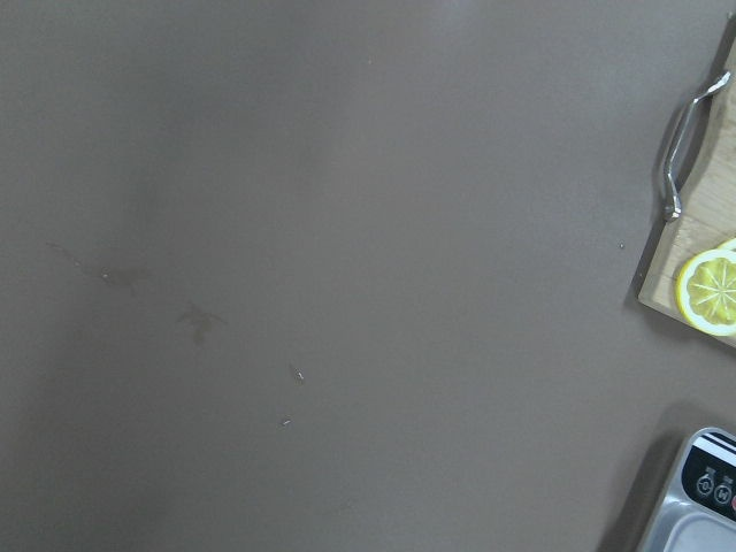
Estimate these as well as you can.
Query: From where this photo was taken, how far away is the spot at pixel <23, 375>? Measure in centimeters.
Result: Maybe 32.0cm.
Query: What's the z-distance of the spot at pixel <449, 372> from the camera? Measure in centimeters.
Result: Roughly 35.5cm from the viewpoint.
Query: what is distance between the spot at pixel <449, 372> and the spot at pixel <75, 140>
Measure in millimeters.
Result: Around 278mm, point to point.
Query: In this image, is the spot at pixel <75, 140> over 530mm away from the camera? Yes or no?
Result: no
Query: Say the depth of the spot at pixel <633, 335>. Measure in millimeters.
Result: The spot at pixel <633, 335> sits about 374mm away.
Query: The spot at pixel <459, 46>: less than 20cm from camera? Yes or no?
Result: no
